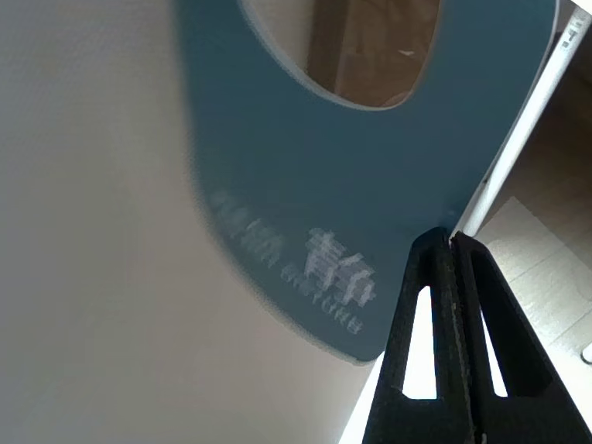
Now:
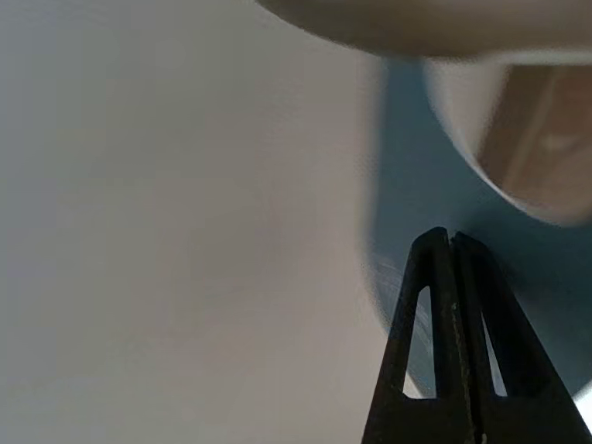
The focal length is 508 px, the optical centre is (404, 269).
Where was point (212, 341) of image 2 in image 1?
[55, 327]
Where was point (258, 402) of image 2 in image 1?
[130, 393]
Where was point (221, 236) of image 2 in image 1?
[34, 203]
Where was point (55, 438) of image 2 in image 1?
out of view
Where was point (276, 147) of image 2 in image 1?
[75, 97]
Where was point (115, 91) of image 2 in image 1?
out of view
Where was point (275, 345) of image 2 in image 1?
[133, 327]
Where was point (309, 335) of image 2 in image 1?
[170, 313]
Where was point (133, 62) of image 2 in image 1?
out of view
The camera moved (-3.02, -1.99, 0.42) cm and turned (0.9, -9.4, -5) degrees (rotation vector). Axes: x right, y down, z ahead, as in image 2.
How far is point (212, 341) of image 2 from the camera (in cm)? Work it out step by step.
Same point in image 1: (55, 327)
Lens distortion: small
Corrected for the turn = (55, 327) rotated by (-0.9, 9.4, 5) degrees = (162, 305)
Parallax in x = 162 - 212 = -50 px
Pixels from centre = 162 - 404 = -242 px
Depth = (focal length × move right - pixels from centre × move ahead) / parallax = (508 × (-3.02) - (-242) × 0.42) / (-50) = (-1534.16 - (-101.64)) / (-50) = -1432.52 / (-50) = 28.7 cm
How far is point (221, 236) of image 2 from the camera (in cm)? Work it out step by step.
Same point in image 1: (34, 203)
Lens distortion: small
Corrected for the turn = (34, 203) rotated by (-0.9, 9.4, 5) degrees = (155, 191)
Parallax in x = 155 - 221 = -66 px
Pixels from centre = 155 - 404 = -249 px
Depth = (focal length × move right - pixels from centre × move ahead) / parallax = (508 × (-3.02) - (-249) × 0.42) / (-66) = (-1534.16 - (-104.58)) / (-66) = -1429.58 / (-66) = 21.7 cm
